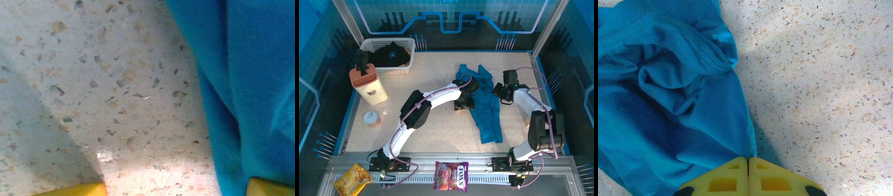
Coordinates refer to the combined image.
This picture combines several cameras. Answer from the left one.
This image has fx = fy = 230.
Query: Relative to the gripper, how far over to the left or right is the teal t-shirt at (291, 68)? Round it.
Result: 4 cm right, roughly.
